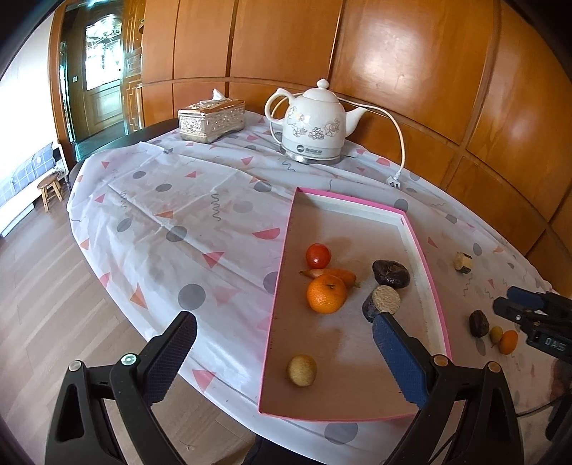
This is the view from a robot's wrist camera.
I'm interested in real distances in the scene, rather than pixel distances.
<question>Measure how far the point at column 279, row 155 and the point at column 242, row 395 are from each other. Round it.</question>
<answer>around 47 cm</answer>
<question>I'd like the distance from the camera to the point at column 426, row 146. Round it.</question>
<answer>around 43 cm</answer>
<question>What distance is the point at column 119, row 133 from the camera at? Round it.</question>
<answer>around 225 cm</answer>
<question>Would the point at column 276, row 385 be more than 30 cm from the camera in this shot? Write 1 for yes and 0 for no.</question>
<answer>0</answer>
